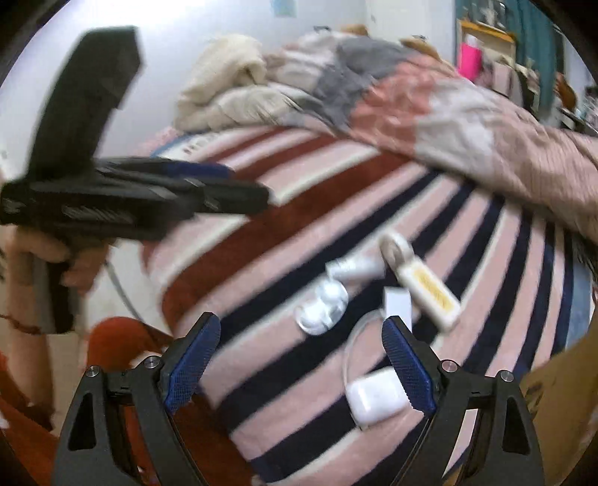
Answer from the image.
In this picture, how far from the camera is the spot at pixel 179,358 in inches? Tell me briefly. Answer: Somewhere near 2.9 inches.
Depth of the spot at pixel 120,180 from the viewer in inches? Tell me briefly. Answer: 3.6 inches from the camera.
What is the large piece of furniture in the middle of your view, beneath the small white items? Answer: A bed
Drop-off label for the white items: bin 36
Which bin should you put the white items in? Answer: Bin 36
the spot at pixel 178,311 further than 20 inches from cam Answer: no
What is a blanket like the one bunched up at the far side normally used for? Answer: Keeping warm in bed
With the white charger seen at 376,400 as zero, what's the depth of the spot at pixel 232,285 in inches? Tell me briefly. Answer: 4.1 inches.
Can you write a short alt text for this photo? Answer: A gripper with blue pads reaches toward small white items on a striped bedsheet while a person holds a black device nearby.
